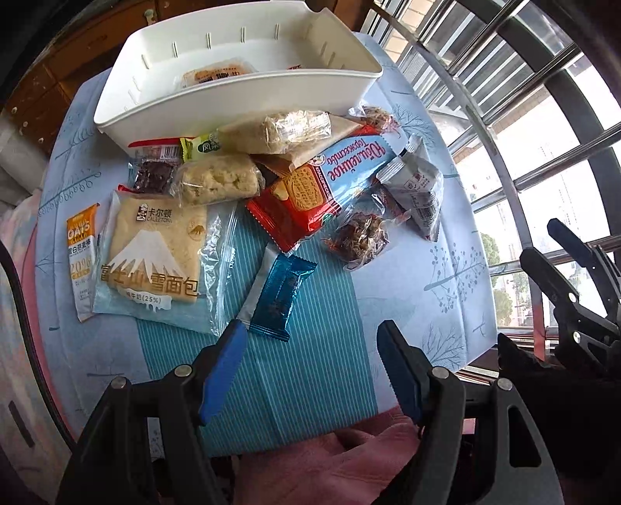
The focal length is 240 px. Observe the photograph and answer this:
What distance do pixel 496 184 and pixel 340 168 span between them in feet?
0.964

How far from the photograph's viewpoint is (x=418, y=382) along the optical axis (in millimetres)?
68

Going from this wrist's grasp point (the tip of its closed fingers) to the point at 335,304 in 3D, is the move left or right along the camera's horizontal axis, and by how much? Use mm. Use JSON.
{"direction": "right", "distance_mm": 28}

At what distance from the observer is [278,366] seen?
223 mm

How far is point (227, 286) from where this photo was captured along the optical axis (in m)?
0.225

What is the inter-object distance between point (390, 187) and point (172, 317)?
0.869 ft

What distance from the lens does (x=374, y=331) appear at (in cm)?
24.5

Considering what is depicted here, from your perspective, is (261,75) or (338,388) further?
(338,388)

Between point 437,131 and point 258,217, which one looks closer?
point 258,217

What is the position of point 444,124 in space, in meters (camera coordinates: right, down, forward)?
(0.248, -0.253, 0.330)

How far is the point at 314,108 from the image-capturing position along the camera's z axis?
0.840 ft

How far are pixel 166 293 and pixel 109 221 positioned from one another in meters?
0.130

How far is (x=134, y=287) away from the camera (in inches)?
7.44

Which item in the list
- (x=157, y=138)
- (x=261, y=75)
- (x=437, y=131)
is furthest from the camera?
(x=437, y=131)

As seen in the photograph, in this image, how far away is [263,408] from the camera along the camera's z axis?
212mm

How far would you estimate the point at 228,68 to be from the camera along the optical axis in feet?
0.722

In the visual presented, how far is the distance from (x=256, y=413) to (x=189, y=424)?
198 mm

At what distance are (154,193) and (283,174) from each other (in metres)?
0.145

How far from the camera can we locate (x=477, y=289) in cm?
28.1

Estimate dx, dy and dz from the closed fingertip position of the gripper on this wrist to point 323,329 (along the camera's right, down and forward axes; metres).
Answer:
(0.016, 0.032, 0.106)

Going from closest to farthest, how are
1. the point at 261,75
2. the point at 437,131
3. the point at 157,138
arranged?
the point at 261,75, the point at 157,138, the point at 437,131

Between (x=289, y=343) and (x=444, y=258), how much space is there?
0.716ft

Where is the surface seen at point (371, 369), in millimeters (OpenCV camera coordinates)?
(69, 116, 238)

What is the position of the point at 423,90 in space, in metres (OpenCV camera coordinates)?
(0.232, -0.349, 0.347)

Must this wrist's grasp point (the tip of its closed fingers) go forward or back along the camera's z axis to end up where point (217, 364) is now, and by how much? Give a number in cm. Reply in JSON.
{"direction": "back", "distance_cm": 5.2}

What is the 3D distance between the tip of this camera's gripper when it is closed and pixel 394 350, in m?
0.055
